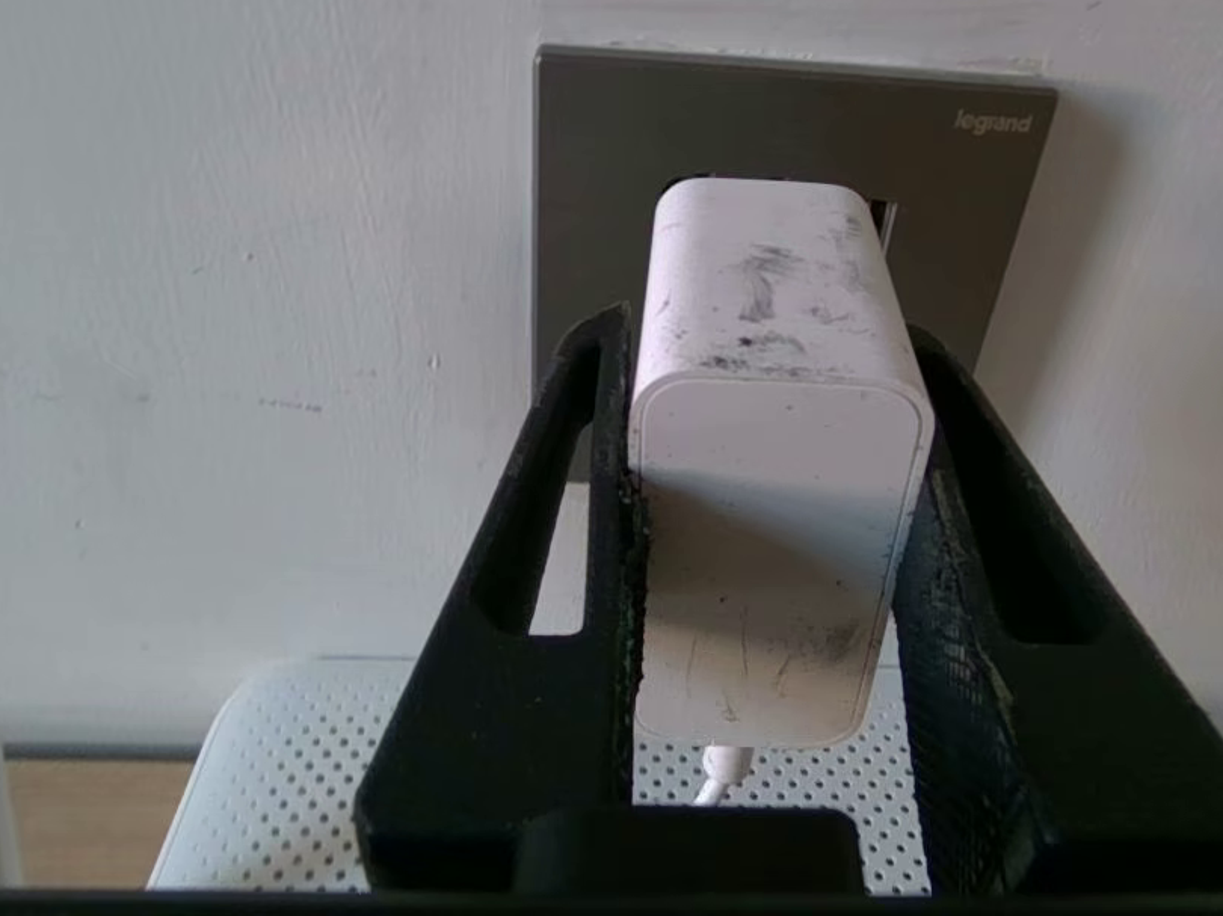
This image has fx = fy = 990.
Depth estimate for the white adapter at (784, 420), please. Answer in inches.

3.7 inches

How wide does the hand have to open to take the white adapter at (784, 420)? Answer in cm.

2.9 centimeters

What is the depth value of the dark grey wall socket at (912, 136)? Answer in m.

0.167 meters

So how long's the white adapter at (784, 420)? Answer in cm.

7.0 centimeters

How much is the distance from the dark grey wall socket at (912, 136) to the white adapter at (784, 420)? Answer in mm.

92 millimeters

